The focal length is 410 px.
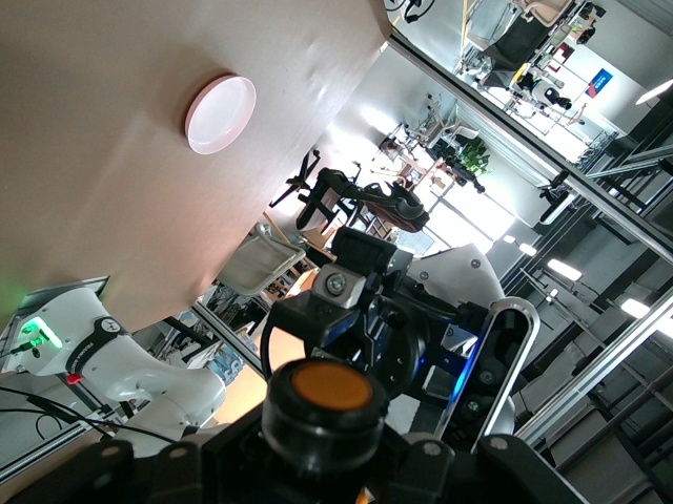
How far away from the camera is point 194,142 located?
828 millimetres

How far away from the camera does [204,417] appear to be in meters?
0.830

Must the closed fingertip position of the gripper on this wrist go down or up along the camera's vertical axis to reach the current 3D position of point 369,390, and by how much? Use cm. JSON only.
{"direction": "up", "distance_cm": 2.5}

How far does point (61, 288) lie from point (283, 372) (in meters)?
0.895

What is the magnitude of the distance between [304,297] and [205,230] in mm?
1031

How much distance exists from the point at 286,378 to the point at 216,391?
0.840 metres

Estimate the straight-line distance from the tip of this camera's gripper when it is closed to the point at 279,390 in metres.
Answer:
0.061

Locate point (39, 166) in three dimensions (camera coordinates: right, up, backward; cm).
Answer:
(-43.9, 13.2, -59.0)

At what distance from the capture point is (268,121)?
1040 mm

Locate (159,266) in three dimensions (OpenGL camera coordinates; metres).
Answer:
(-0.488, -0.026, -1.097)

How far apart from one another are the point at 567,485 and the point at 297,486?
0.063 metres

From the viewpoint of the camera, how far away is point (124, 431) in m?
0.722

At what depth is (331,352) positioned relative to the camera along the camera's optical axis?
22.8 centimetres

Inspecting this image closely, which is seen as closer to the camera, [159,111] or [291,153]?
[159,111]

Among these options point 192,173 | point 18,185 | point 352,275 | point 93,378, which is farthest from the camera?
point 192,173

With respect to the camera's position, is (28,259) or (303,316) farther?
(28,259)

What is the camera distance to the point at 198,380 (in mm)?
851

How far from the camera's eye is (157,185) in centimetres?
84.7

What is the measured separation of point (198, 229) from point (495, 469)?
1131 millimetres

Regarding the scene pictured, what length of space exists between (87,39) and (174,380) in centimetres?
61.4

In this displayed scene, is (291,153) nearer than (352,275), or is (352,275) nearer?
(352,275)

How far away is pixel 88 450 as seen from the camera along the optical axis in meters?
0.102

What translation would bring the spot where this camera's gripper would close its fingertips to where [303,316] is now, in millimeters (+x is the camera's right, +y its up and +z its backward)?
(-8, 32, -39)

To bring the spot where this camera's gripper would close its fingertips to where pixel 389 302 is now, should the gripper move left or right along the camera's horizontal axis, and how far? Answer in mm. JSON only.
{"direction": "right", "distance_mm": 43}

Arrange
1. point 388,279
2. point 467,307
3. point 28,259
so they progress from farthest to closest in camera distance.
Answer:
point 28,259, point 467,307, point 388,279

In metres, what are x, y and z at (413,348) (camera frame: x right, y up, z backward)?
(0.049, -0.061, -0.271)

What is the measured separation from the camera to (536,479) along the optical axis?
93 millimetres
